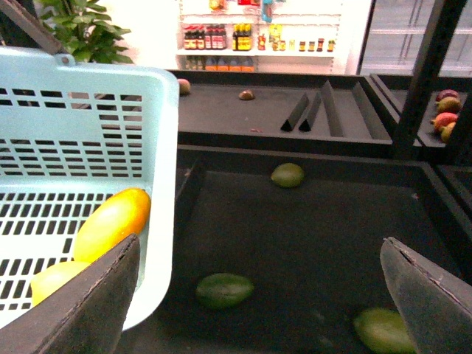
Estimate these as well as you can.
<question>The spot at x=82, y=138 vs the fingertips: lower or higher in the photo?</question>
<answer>higher</answer>
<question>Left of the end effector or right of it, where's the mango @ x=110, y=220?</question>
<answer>left</answer>
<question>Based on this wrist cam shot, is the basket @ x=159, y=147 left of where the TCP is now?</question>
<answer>yes</answer>
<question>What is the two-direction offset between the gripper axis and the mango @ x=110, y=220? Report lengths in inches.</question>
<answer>left by 6.2 in; down by 5.7 in</answer>
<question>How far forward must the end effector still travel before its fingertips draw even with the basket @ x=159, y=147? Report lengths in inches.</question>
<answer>approx. 7.2 in</answer>
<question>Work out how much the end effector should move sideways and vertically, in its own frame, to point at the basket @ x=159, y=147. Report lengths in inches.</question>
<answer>left by 3.2 in; down by 1.7 in</answer>
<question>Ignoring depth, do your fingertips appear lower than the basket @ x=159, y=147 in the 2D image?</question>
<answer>yes</answer>
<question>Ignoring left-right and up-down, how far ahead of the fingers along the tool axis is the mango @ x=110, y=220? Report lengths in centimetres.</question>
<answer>approx. 20.0 cm</answer>
